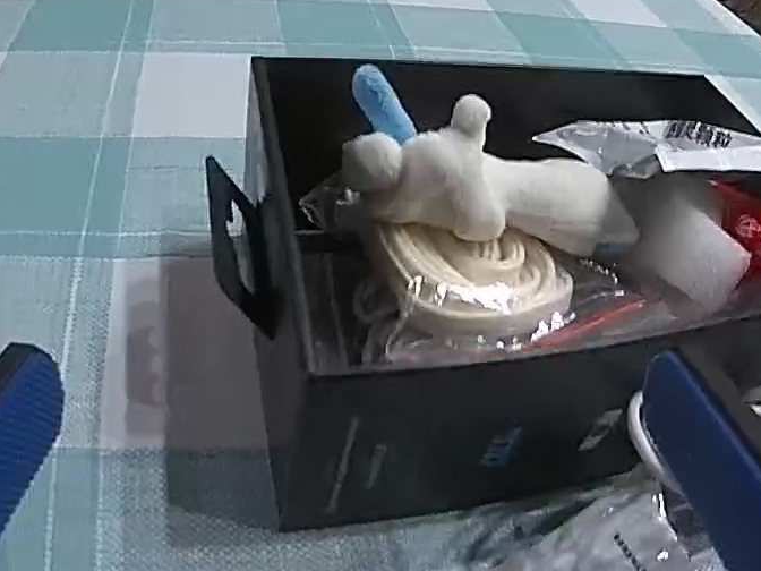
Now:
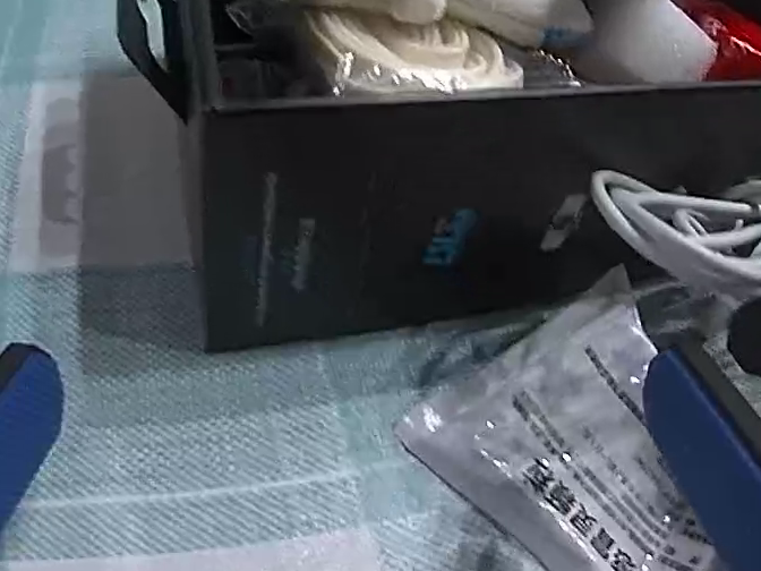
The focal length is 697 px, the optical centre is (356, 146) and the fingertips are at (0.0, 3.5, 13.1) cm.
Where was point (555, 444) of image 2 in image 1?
out of view
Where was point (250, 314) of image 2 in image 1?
[323, 505]
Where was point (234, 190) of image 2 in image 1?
[323, 428]
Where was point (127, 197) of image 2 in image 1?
[208, 385]
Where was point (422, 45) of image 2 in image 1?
[483, 261]
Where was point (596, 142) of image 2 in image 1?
[634, 362]
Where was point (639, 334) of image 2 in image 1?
[662, 521]
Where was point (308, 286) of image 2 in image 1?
[376, 485]
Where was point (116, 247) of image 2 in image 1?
[198, 431]
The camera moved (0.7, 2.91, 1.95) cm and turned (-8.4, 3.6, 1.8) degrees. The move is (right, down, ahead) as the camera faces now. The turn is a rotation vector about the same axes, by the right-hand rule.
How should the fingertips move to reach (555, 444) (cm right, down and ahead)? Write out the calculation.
In image 1: out of view, so can't triangulate
Depth by eye ≈ 13.8 cm
Right of the camera ≈ 4.3 cm
Down from the camera ≈ 6.5 cm
Offset = (right, down, depth) - fingertips = (4.3, 6.5, 13.8) - (0.0, 3.5, 13.1) = (4.3, 3.0, 0.7) cm
Between the fingers? no
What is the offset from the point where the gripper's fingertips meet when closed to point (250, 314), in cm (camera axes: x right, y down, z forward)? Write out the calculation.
In image 1: (323, 505)
Lens distortion: too large to triangulate
Depth by eye ≈ 14.6 cm
Right of the camera = (x - centre x) * depth / focal length = (250 - 356) * 14.6 / 697 = -2.2 cm
Down from the camera = (y - centre y) * depth / focal length = (314 - 146) * 14.6 / 697 = 3.5 cm
Offset = (right, down, depth) - fingertips = (-2.2, 3.5, 14.6) - (0.0, 3.5, 13.1) = (-2.2, 0.0, 1.5) cm
Between the fingers? maybe
